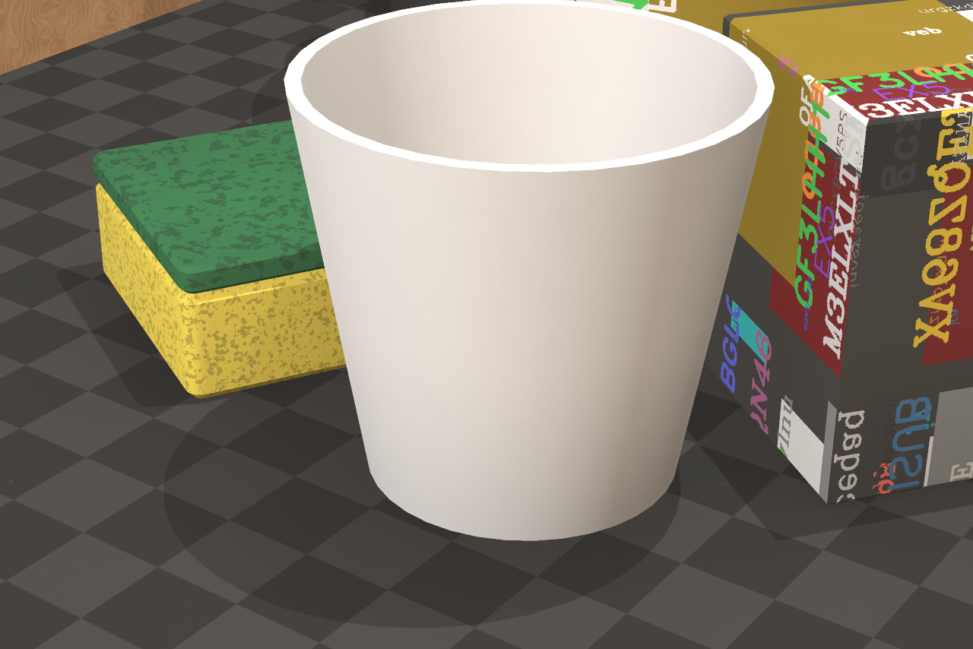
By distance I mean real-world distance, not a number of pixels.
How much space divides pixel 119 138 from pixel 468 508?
216mm

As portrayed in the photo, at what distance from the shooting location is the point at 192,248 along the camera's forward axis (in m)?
0.395

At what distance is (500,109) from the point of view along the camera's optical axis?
389 mm

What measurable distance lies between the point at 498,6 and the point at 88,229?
142 mm

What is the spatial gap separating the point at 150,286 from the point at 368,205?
10.2cm

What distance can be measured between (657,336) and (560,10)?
3.15 inches

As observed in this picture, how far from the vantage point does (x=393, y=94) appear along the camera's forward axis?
0.378m

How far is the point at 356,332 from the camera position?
1.142ft

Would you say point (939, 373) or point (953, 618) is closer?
point (953, 618)

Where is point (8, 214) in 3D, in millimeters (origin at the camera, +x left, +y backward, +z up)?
(119, -483, 27)

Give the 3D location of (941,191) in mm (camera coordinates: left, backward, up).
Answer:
(-80, -341, 23)

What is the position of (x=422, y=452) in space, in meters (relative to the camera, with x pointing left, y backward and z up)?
(0.012, -0.351, -0.023)

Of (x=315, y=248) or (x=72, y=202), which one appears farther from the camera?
(x=72, y=202)

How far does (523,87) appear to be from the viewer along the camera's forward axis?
38.8 cm

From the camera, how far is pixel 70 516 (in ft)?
1.191

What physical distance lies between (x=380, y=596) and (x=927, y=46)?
144mm

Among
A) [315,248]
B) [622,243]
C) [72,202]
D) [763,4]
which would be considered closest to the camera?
[622,243]

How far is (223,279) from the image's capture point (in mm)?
390

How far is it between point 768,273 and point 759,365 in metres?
0.021

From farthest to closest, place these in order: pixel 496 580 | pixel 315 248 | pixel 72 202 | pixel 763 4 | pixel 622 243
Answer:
pixel 72 202 → pixel 763 4 → pixel 315 248 → pixel 496 580 → pixel 622 243

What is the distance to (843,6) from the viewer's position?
384mm

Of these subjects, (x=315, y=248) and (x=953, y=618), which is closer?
(x=953, y=618)

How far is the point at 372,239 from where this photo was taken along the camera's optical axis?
12.93 inches
